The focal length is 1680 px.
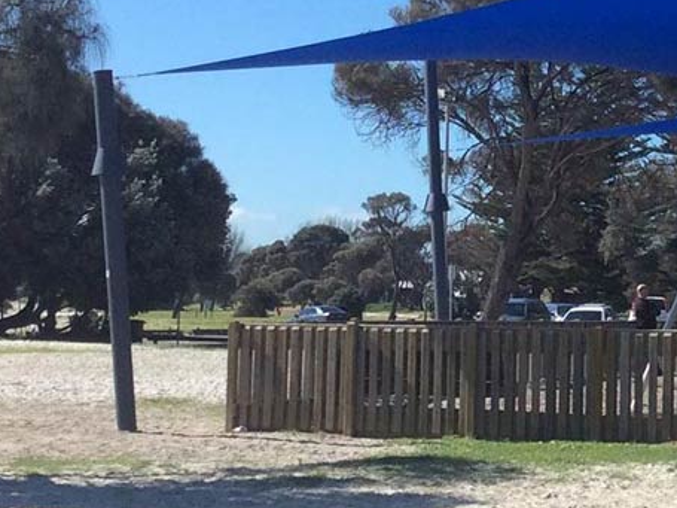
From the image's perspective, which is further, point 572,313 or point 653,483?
point 572,313

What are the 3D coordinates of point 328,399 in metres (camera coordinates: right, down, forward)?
(-0.08, 1.27, 14.91)

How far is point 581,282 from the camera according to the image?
196 feet

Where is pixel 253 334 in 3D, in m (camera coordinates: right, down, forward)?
(-0.73, 0.71, 15.25)

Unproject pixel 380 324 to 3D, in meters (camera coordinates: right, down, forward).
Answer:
(0.39, 0.64, 15.47)

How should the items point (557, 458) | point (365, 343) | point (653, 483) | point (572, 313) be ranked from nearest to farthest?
point (653, 483)
point (557, 458)
point (365, 343)
point (572, 313)

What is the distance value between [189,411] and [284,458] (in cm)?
495

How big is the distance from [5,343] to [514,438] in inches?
1172

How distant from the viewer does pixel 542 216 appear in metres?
33.0

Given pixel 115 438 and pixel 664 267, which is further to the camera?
pixel 664 267

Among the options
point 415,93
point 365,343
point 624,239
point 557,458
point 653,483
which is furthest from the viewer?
point 624,239

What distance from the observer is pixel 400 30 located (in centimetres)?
1468

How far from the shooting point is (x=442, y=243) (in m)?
19.0

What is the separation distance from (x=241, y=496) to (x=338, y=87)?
2416cm

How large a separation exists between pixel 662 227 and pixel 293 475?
44.6 m

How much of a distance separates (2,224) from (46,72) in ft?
118

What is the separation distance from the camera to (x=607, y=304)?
58.1 metres

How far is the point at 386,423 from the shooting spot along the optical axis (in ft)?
48.2

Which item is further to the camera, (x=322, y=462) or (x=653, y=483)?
(x=322, y=462)

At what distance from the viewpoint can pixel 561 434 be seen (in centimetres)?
1407

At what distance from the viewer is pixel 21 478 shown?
39.0 ft

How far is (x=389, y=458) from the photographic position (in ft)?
42.1

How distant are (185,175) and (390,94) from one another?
2248 centimetres
